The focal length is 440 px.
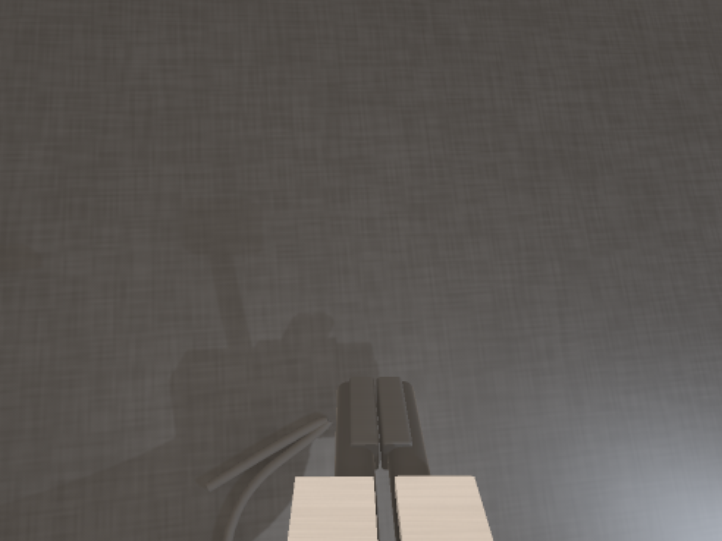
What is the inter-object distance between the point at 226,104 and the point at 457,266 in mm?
221

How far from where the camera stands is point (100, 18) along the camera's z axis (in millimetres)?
349

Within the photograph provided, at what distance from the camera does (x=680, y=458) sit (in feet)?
1.094

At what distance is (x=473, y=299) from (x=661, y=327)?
0.155 metres

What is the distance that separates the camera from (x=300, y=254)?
12.84 inches

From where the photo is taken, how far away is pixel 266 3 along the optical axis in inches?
14.79

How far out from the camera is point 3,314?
28.3 cm

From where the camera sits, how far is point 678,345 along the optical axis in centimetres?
35.7

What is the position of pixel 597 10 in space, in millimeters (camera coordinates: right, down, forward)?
(219, -240, 429)

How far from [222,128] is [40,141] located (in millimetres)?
131

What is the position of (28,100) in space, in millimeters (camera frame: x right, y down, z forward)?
(-249, -127, 323)

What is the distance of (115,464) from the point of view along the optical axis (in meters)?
0.272

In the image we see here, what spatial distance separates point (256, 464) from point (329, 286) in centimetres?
13.2

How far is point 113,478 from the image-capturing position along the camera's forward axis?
0.884 feet

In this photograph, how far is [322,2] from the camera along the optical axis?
0.385 m

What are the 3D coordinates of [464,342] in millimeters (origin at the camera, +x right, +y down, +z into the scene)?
(77, 54, 329)
